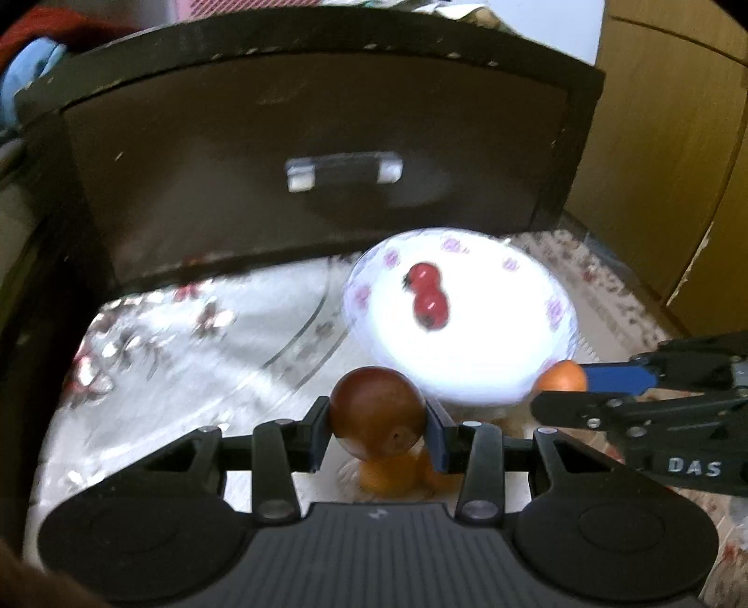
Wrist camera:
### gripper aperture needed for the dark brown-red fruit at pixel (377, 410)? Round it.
about 4 cm

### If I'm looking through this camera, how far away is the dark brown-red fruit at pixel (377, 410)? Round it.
about 12 cm

